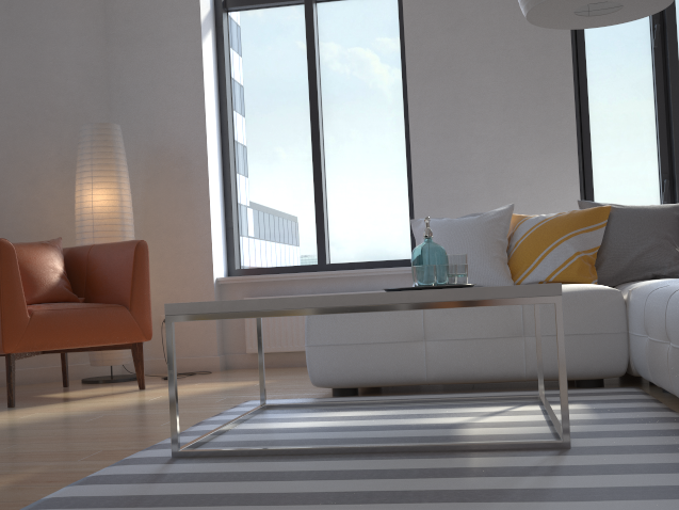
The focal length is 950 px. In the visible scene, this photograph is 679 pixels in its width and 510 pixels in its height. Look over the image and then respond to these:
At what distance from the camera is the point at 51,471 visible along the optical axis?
2586 mm

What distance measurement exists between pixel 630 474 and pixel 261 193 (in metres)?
4.64

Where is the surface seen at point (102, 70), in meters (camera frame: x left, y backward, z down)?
(1.55, -6.18, -1.20)

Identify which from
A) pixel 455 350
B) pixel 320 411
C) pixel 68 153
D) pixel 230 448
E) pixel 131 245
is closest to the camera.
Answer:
pixel 230 448

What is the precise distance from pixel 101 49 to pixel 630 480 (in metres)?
5.03

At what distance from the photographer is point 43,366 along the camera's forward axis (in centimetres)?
581

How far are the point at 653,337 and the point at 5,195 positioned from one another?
13.3 feet

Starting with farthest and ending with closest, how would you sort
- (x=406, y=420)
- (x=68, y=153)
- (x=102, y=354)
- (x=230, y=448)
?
(x=68, y=153) → (x=102, y=354) → (x=406, y=420) → (x=230, y=448)

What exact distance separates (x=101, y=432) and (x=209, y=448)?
74 cm

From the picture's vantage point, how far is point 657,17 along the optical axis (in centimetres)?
609

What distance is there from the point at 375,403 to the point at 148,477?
1418mm

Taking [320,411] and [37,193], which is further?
[37,193]

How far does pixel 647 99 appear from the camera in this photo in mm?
6129

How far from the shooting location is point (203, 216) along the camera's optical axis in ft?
19.9

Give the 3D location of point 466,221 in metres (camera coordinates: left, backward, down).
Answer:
(-0.63, -4.74, -0.17)

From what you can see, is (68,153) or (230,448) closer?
(230,448)

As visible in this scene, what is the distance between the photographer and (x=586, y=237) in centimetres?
454

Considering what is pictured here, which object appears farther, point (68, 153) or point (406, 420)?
point (68, 153)

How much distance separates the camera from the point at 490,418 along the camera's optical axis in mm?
3103

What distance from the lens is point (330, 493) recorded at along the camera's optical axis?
205cm

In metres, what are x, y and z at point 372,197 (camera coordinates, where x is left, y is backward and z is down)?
(-0.22, -6.38, -0.38)

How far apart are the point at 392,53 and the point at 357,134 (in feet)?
1.93

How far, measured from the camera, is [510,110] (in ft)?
19.0
